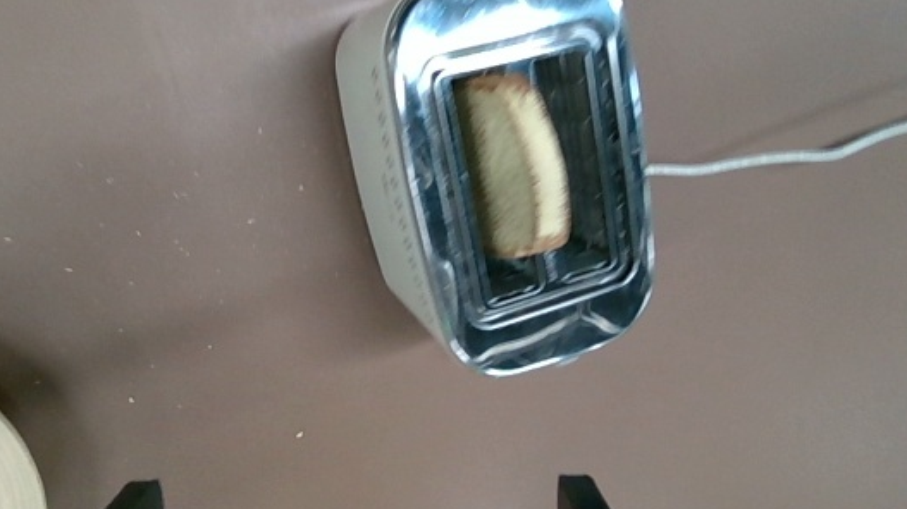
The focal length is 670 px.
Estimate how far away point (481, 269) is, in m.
0.403
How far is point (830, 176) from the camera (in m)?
0.683
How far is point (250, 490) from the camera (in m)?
0.584
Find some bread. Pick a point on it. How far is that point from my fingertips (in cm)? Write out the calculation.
Where the fingertips would meet: pixel (362, 489), depth ≈ 16.4 cm
Bread: pixel (515, 167), depth ≈ 36.4 cm
Forward = object depth - fingertip depth = 36.4 - 16.4 = 20.0 cm
Right of the fingertips ≈ 7.0 cm
Down from the fingertips ≈ -10.3 cm
Distance = √(forward² + right² + down²) = √(20.0² + 7.0² + (-10.3)²) = 23.6 cm
